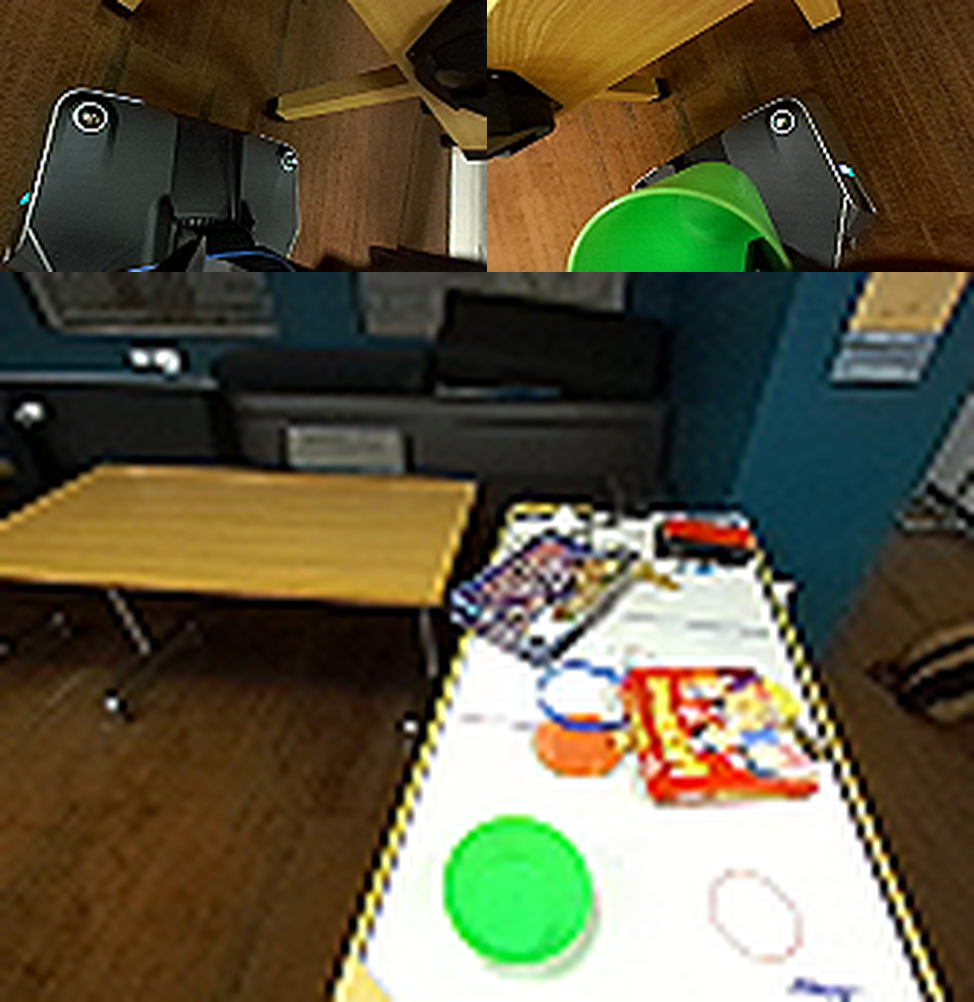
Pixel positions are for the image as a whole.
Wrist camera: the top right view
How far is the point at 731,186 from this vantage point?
0.485 ft

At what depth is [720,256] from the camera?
168 millimetres

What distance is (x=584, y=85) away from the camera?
11.42 inches

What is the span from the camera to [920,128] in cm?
68.1

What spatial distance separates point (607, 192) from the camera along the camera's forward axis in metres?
1.378

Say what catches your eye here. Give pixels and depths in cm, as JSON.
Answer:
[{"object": "small green bowl", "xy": [676, 229], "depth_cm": 17.1}, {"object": "dark wood floor", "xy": [894, 88], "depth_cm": 70.0}]

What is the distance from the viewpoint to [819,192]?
0.531 m

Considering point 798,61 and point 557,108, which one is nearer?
point 557,108

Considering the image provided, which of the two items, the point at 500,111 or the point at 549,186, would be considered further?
the point at 549,186

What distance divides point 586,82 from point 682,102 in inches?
31.27

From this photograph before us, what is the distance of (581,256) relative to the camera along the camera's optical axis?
130mm

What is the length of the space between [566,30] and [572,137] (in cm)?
154.2

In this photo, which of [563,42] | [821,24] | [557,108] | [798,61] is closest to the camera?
[563,42]

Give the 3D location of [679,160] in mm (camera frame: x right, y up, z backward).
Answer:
(-151, -75, -792)

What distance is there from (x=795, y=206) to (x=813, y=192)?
0.166 feet

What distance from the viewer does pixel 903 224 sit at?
71.7 centimetres

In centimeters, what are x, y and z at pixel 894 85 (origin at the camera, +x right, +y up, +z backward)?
(44.1, 13.6, -69.9)

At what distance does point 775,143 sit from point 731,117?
396mm
